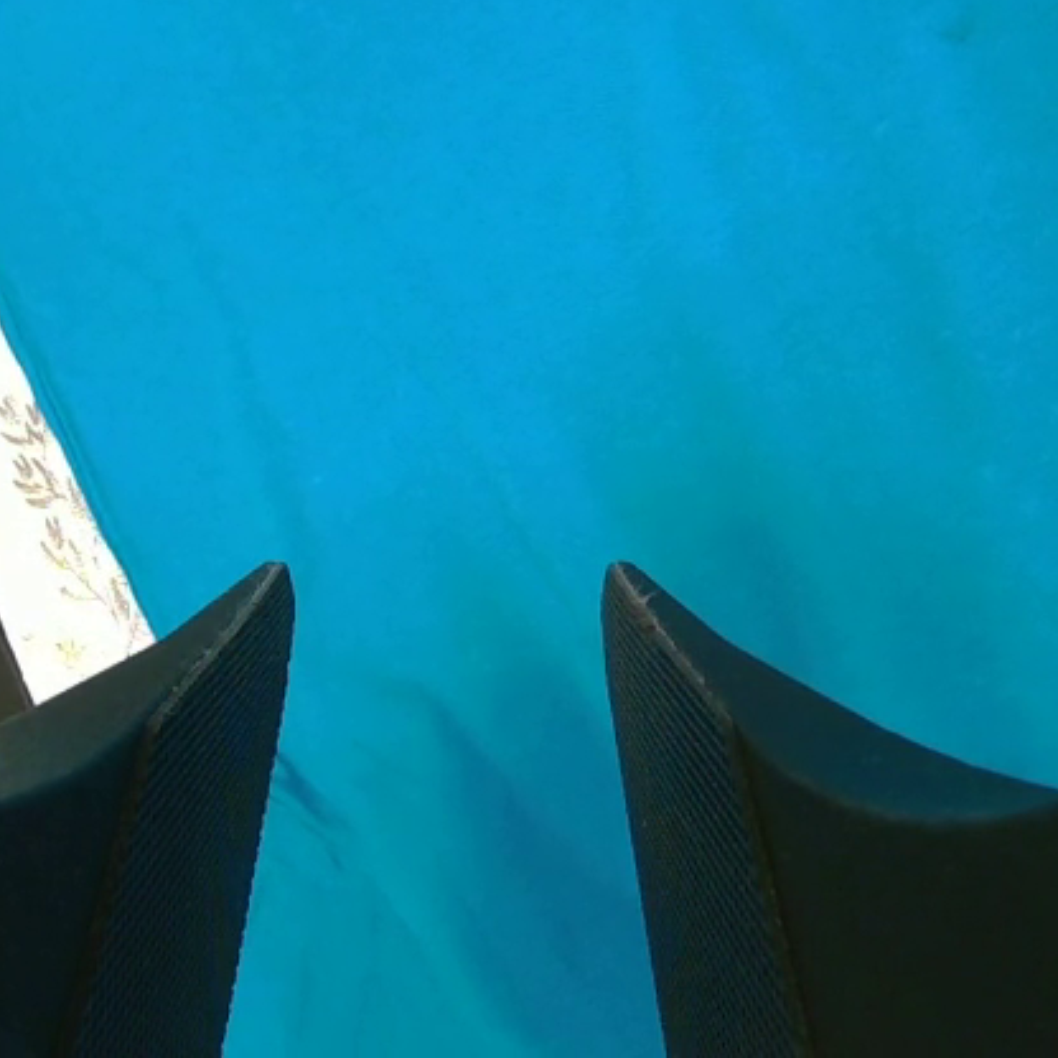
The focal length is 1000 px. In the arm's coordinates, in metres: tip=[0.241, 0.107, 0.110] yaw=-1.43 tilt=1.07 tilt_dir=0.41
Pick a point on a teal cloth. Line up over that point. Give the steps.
Teal cloth: at (471, 219)
Spot straight below the gripper: (631, 590)
Offset right in the picture ≈ -0.041 m
Offset up in the picture ≈ 0.098 m
Picture right, in the arm's axes = (cos(yaw), sin(yaw)) = (cos(-1.43), sin(-1.43)) = (0.140, -0.990)
Picture up, in the arm's axes = (-sin(yaw), cos(yaw)) = (0.990, 0.140)
Move = offset right · picture right + offset up · picture up = -0.041 · (0.140, -0.990) + 0.098 · (0.990, 0.140) = (0.091, 0.054) m
New position = tip + move = (0.241, 0.107) + (0.091, 0.054) = (0.332, 0.161) m
Distance to move = √(0.091² + 0.054²) = 0.106 m
Lined up before moving (within 0.02 m)? 0.106 ≥ 0.02, so no
